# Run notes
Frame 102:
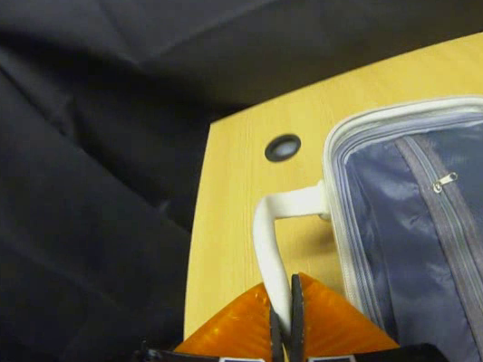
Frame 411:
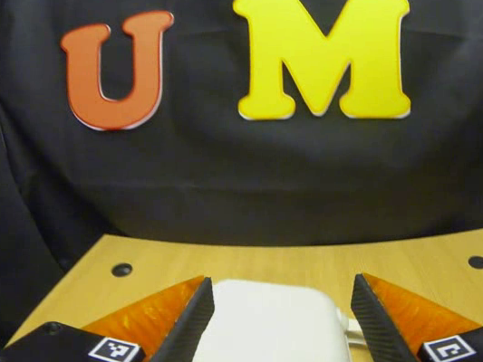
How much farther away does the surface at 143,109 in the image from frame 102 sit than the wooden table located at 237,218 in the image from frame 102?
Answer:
13.2 centimetres behind.
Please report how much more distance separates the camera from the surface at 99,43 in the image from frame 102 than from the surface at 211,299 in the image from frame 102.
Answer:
I'd say 9.0 centimetres.
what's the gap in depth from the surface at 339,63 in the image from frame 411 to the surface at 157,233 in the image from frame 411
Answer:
Around 21.1 centimetres deeper.
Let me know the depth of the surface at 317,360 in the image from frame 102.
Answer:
It's roughly 6.6 centimetres from the lens.
